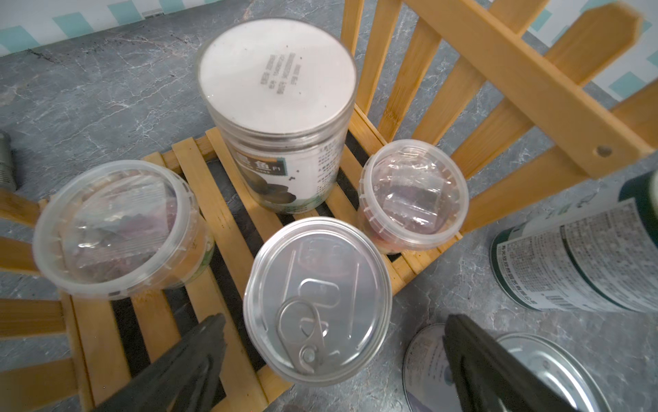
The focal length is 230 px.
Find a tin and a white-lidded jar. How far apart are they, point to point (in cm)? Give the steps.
Tin: pixel (318, 295), depth ~ 11.9 cm
White-lidded jar: pixel (277, 70), depth ~ 12.4 cm
Difference in the image plane ~ 11.4 cm
Depth difference = 12.4 - 11.9 = 0.5 cm
Straight-line distance = sqrt(difference in the image plane**2 + depth difference**2) = sqrt(11.4**2 + 0.5**2) = 11.4 cm
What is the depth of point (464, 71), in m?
0.144
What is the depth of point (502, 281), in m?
0.212
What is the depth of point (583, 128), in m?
0.106
